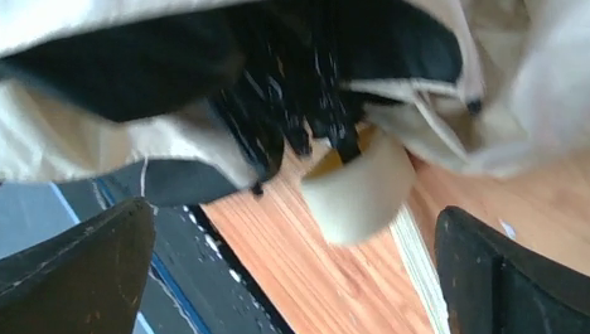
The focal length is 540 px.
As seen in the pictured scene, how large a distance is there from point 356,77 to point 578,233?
90 millimetres

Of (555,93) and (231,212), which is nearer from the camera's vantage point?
(555,93)

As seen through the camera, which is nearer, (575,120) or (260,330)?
(575,120)

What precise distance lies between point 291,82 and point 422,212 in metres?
0.085

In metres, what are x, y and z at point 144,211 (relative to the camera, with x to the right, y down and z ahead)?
(-0.040, 0.012, 0.145)

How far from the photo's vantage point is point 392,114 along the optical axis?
0.541ft

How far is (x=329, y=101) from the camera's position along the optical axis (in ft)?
0.504

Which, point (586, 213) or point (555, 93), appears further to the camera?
point (586, 213)

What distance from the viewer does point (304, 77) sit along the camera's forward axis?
5.97 inches

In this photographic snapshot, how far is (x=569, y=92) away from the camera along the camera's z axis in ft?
0.427

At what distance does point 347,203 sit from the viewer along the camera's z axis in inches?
6.43

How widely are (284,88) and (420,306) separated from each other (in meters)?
0.120

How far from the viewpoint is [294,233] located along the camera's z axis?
261 millimetres

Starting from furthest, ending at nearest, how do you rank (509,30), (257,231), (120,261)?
(257,231)
(509,30)
(120,261)

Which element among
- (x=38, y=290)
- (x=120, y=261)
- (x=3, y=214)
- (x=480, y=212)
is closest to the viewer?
(x=38, y=290)

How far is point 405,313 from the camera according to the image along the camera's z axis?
0.754 feet

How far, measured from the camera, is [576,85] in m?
0.129

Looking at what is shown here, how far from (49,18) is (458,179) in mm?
146

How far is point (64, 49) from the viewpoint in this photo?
10.5 centimetres

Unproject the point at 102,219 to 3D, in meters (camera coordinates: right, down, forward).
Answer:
(-0.044, 0.012, 0.125)

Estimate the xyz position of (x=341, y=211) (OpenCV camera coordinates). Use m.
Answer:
(0.014, 0.013, 0.164)

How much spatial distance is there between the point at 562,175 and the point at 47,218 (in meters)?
0.417

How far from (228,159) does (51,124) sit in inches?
1.96
